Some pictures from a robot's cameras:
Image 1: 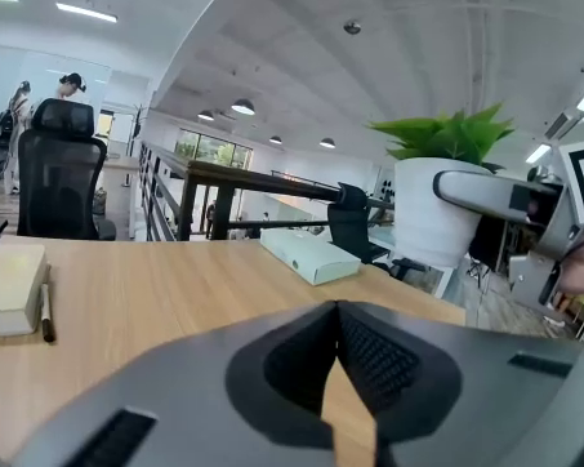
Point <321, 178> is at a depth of 253.8 in.
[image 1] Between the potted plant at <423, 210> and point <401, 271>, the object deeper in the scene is point <401, 271>.
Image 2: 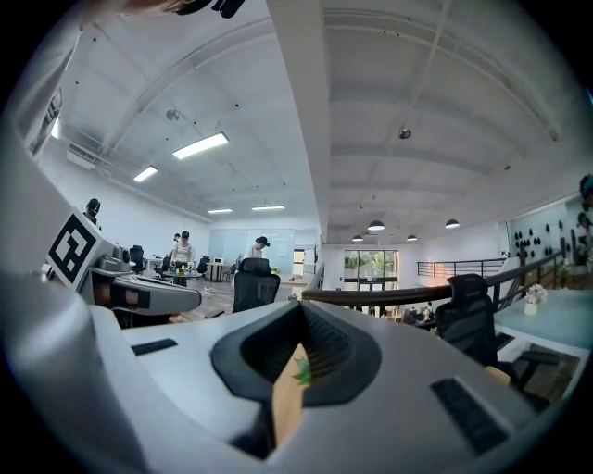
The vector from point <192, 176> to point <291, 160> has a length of 138.7 in.
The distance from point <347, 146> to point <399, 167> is 65.8 in.
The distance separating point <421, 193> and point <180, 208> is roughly 361.9 in.
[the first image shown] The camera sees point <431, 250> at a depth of 6.2 in.
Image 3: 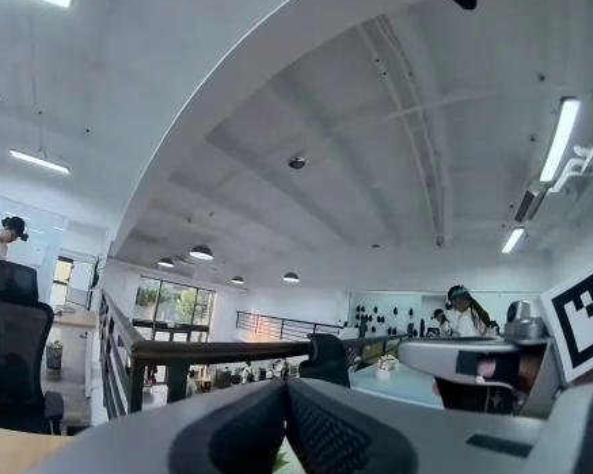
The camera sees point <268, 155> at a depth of 136.1 in.
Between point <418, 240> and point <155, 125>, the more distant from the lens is point <418, 240>.
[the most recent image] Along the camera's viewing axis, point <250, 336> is 241.0 in out.
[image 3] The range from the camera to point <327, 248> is 263.3 in.
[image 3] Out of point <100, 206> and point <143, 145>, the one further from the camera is point <100, 206>.
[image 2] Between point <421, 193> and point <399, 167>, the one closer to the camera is point <399, 167>.
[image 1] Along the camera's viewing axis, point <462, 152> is 4.8 in out.
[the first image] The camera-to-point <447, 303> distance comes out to 22.3 in.
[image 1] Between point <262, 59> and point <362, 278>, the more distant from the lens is point <262, 59>.
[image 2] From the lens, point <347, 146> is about 111.5 in away.
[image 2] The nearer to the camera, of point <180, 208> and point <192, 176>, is point <192, 176>.
